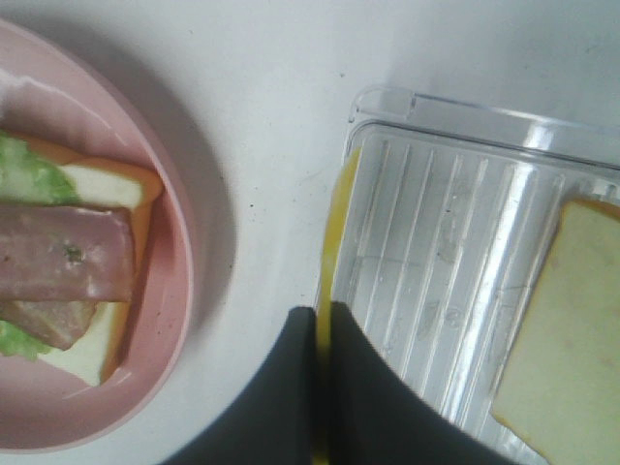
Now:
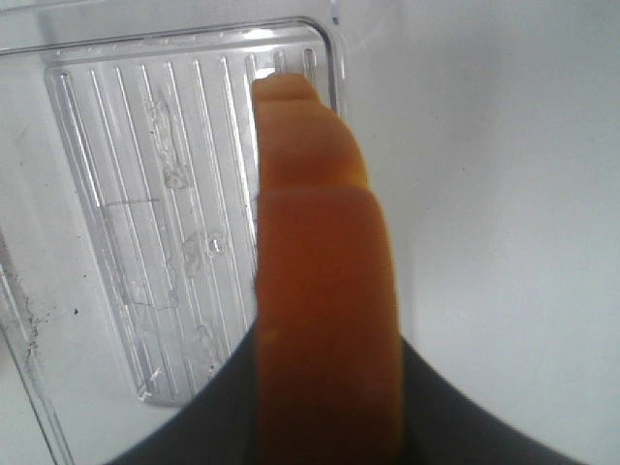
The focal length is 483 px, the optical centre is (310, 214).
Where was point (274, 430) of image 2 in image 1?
on the gripper
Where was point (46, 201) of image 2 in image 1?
[304, 239]
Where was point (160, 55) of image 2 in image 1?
[482, 152]
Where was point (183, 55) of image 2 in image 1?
[503, 158]
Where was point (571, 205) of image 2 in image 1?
out of view
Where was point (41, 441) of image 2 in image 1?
out of view
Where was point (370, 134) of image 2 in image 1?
out of view
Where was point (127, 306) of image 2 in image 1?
hidden
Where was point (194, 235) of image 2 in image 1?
[436, 304]
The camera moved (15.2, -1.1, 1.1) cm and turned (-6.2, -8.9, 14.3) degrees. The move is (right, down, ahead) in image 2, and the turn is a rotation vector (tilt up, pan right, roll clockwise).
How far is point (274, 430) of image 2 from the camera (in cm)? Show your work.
Same point in image 1: it moves with the camera, so can't triangulate
Estimated depth ≈ 6.4 cm
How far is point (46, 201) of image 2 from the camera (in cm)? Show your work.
Same point in image 1: (304, 239)
Lens distortion: small
With the camera's turn undone = (304, 239) rotated by (6.2, 8.9, -14.3) degrees = (379, 178)
Disparity in x = 379 − 46 = 333 px
Pixels from centre = 379 − 310 = 69 px
Depth = (focal length × move right − pixels from centre × move ahead) / disparity = (483 × 15.2 − 69 × 1.1) / 333 = (7341.6 − 75.9) / 333 = 7265.7 / 333 = 21.8 cm
